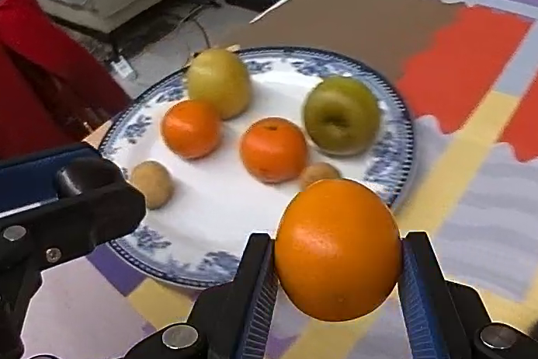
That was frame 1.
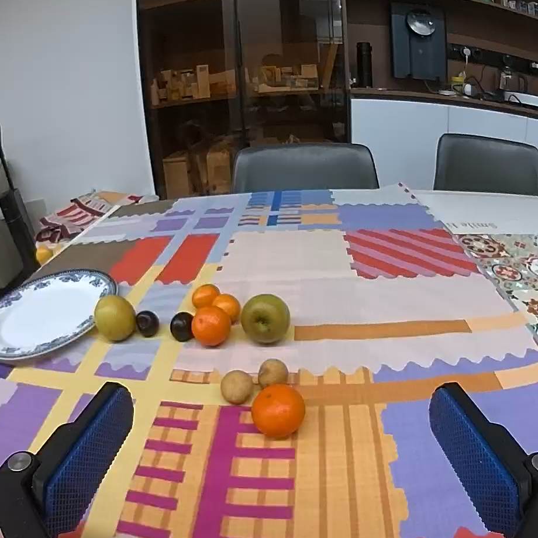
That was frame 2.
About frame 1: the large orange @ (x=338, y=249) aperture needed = 3.1 cm
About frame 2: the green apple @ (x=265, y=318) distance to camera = 34.0 cm
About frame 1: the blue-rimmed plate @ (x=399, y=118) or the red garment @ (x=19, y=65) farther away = the red garment
